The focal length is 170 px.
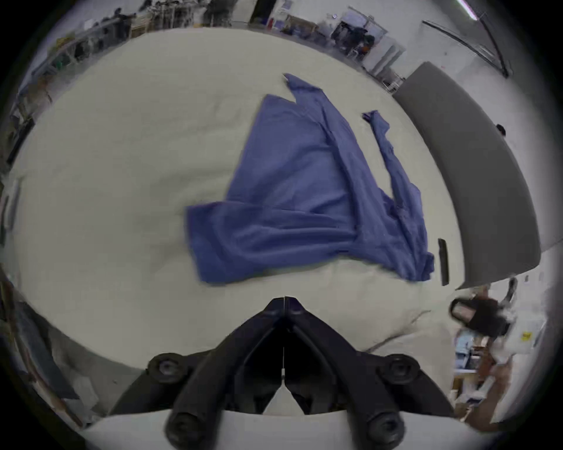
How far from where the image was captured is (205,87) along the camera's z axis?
0.798 ft

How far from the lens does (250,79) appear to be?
0.947 ft
